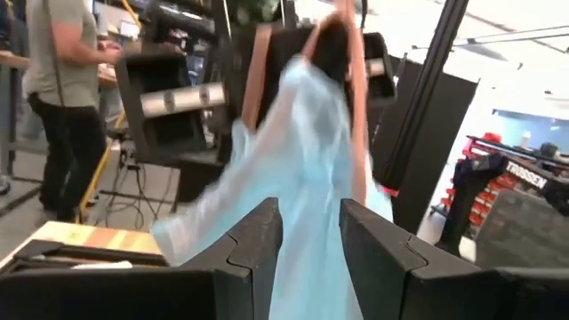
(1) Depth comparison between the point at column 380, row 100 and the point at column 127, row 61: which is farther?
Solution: the point at column 380, row 100
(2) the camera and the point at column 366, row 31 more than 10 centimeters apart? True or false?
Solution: true
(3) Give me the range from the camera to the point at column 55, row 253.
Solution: about 61.0 centimeters
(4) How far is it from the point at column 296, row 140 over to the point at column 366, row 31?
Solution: about 13.2 centimeters
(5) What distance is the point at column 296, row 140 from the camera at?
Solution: about 13.7 centimeters
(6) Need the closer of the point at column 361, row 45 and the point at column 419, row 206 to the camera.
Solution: the point at column 361, row 45
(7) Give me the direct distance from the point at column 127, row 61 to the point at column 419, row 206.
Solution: about 330.0 centimeters
